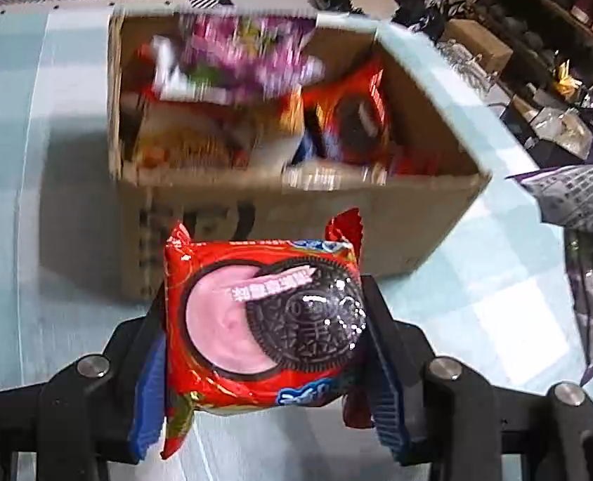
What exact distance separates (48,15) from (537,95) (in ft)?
4.762

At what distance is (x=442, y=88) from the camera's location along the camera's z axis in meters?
0.503

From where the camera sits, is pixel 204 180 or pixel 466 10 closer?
pixel 204 180

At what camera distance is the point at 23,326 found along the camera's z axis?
0.215 m

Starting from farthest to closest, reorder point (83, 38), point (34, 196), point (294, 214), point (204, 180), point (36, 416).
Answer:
1. point (83, 38)
2. point (34, 196)
3. point (294, 214)
4. point (204, 180)
5. point (36, 416)

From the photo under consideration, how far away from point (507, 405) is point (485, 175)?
18.4 cm

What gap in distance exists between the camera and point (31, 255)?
241mm

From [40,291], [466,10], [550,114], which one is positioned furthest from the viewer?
[466,10]

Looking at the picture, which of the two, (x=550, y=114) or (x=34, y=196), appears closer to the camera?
(x=34, y=196)

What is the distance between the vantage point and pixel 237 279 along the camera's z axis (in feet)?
0.331

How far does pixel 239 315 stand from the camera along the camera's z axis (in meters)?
0.098

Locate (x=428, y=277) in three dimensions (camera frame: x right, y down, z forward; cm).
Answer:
(9.8, 2.9, 31.6)

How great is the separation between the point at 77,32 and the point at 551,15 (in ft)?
6.755

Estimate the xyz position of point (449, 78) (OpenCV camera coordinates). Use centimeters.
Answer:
(20.8, -21.1, 52.8)

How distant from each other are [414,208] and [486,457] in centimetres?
17.9

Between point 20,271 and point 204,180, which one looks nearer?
point 204,180

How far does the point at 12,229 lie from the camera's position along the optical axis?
24.5 cm

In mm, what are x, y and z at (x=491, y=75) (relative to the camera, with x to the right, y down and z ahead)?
(842, -676, 1624)

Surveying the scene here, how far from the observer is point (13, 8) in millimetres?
1103

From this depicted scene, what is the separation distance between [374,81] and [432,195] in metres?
0.136

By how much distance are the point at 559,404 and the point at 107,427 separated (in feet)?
0.272

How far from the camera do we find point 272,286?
0.101 m

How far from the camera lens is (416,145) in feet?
0.911
